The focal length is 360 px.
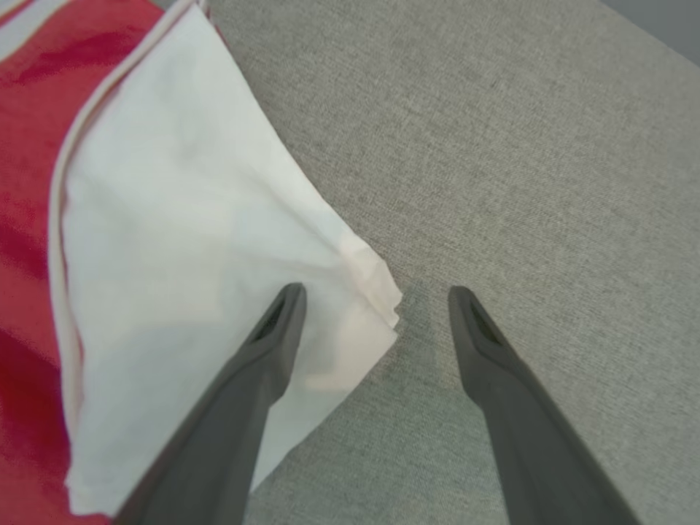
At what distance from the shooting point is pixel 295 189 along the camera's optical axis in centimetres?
12.8

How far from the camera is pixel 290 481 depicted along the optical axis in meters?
0.13

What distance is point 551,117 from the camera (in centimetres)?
15.0

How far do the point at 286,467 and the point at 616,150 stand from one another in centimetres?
19.1

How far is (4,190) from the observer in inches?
4.83

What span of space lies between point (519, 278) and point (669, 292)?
74mm

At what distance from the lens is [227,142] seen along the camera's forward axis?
0.12 meters

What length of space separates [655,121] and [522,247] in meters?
0.09

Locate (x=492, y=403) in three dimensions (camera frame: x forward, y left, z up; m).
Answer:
(0.074, -0.030, -0.030)

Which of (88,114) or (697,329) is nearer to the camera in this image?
(88,114)

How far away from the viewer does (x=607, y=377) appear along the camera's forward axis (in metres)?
0.15

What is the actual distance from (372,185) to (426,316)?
55mm

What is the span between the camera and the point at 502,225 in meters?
0.14

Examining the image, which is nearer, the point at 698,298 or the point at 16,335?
the point at 16,335

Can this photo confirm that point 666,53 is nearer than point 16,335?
No

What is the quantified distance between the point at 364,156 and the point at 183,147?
0.07 m

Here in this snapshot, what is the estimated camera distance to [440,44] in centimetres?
14.6

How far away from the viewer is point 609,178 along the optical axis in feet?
0.50

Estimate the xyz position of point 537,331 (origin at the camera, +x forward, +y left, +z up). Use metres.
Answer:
(0.143, -0.077, -0.028)

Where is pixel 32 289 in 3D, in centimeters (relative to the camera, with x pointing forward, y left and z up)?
(12.2, 10.8, -0.9)

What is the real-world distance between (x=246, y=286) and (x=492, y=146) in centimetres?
11.1
